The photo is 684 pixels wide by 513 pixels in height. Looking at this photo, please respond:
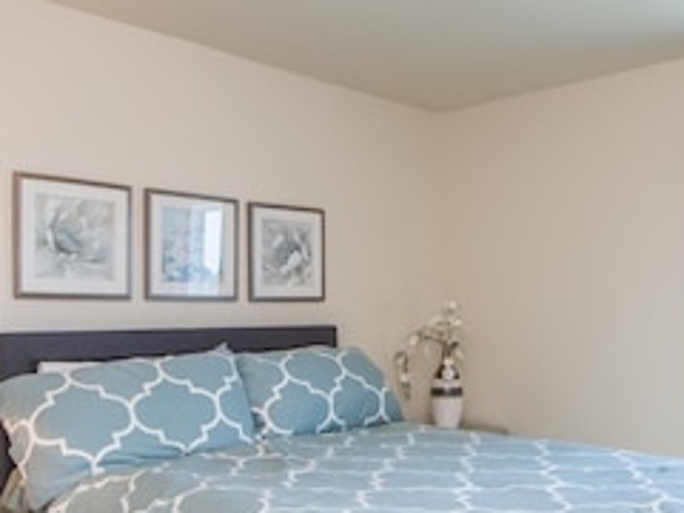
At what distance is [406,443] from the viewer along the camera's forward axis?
9.75 feet

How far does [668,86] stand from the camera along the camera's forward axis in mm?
3668

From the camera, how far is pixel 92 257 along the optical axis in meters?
3.20

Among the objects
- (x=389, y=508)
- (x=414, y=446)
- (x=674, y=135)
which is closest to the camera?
(x=389, y=508)

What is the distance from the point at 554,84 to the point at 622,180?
0.61m

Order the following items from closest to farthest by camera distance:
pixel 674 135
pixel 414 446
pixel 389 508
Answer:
pixel 389 508 < pixel 414 446 < pixel 674 135

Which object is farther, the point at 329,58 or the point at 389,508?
the point at 329,58

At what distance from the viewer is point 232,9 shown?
3188mm

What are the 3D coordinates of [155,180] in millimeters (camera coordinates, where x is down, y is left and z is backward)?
(-293, 733, -3418)

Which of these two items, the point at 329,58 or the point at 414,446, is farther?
the point at 329,58

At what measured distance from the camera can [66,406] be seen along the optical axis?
8.68 feet

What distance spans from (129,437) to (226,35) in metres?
1.69

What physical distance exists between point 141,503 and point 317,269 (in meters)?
1.87

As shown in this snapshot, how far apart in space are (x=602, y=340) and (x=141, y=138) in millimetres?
2252

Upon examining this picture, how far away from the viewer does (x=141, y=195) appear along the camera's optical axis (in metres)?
3.36

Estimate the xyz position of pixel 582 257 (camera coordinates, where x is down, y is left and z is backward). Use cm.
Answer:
(1, -117, -395)

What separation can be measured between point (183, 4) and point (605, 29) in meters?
1.62

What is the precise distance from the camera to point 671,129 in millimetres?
3651

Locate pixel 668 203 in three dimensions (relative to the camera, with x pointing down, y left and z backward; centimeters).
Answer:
(-23, -147, -364)

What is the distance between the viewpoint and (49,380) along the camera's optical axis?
2.73 metres

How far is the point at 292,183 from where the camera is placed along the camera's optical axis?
3927mm

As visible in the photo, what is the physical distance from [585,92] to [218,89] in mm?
1729

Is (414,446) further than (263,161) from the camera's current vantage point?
No
